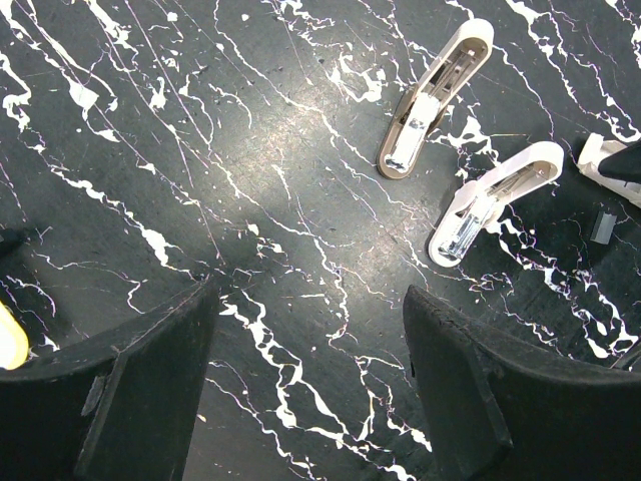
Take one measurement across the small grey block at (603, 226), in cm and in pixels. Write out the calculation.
True size: about 2.5 cm
Edges: (598, 243), (608, 214)
Apparent size = sqrt((608 - 598)^2 + (243 - 214)^2) = 31 px
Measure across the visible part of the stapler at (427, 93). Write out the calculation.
True size: about 2.6 cm
Edges: (414, 84), (446, 106)
Apparent size = sqrt((446 - 414)^2 + (106 - 84)^2) = 39 px
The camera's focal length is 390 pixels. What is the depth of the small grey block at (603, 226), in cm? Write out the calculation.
Depth = focal length * true size / apparent size = 390 * 2.5 / 31 = 31.5 cm
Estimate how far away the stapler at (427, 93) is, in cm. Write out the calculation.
Depth = focal length * true size / apparent size = 390 * 2.6 / 39 = 26.0 cm
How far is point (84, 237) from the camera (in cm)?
26.9
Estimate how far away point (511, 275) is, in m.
0.32
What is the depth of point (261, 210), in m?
0.28
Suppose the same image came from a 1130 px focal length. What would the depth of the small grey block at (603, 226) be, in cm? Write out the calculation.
Depth = focal length * true size / apparent size = 1130 * 2.5 / 31 = 91.1 cm
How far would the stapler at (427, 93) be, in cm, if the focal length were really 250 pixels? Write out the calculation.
Depth = focal length * true size / apparent size = 250 * 2.6 / 39 = 16.7 cm
